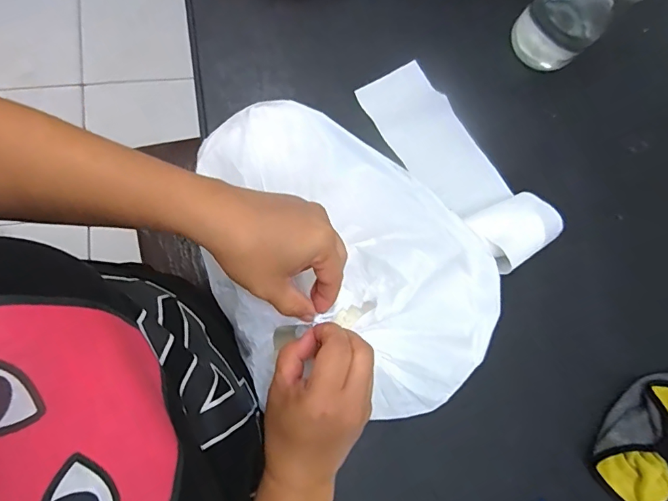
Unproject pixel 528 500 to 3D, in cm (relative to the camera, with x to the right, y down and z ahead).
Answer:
(23.4, 30.3, 57.8)

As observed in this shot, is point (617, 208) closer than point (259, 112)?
No

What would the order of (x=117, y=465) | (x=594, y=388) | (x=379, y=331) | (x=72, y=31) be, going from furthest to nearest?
1. (x=72, y=31)
2. (x=594, y=388)
3. (x=379, y=331)
4. (x=117, y=465)

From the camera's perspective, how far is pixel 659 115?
0.656 meters

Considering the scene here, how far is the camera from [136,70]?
1.332 metres

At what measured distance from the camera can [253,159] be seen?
0.415 metres

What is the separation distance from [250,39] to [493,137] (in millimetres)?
362

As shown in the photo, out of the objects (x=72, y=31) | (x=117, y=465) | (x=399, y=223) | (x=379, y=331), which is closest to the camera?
(x=117, y=465)

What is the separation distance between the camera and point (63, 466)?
0.181 m

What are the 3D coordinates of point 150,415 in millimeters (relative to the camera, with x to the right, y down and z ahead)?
(-89, 80, 216)

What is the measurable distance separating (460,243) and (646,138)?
1.362 ft

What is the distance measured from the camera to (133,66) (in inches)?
52.40

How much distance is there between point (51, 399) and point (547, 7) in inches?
27.24

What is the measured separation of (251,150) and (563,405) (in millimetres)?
492

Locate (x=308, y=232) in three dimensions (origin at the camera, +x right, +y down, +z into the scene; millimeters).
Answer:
(-18, -13, 305)

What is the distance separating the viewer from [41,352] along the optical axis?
187mm

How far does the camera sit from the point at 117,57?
4.361 ft

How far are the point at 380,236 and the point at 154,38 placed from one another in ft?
4.148

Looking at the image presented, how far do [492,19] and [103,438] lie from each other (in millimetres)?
701

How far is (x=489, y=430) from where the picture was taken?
583 millimetres

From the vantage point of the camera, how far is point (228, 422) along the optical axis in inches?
12.45

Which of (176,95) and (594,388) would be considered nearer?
(594,388)

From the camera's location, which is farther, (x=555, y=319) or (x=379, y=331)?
(x=555, y=319)
